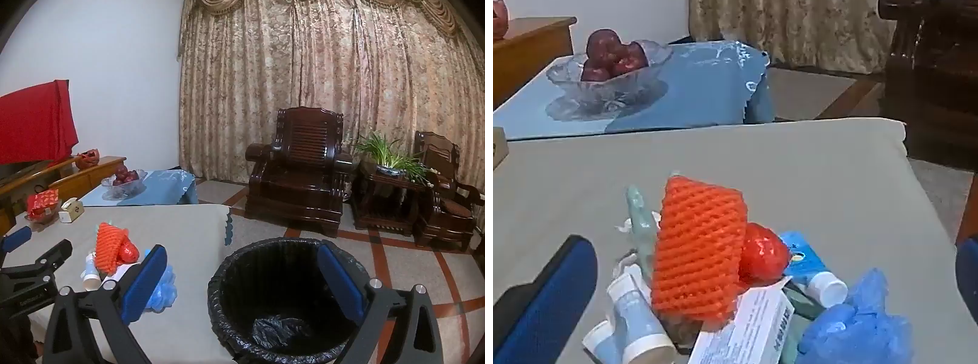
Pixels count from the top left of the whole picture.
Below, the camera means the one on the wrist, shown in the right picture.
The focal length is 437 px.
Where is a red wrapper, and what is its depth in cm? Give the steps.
Position in the image: (765, 255)
Opposite edges: (760, 286), (770, 229)
Size in pixels = sqrt((770 - 760)^2 + (286 - 229)^2) = 58 px
Physical size: about 4.8 cm
Distance = focal length * physical size / size in pixels = 437 * 4.8 / 58 = 36.2 cm
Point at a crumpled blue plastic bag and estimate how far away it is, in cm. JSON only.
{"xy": [857, 333], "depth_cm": 28.6}
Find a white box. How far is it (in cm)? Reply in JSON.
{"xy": [737, 358], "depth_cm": 28.1}
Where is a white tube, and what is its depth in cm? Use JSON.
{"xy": [635, 329], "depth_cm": 29.1}
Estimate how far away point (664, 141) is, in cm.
69.2
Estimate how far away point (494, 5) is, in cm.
130.5
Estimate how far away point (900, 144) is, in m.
0.653
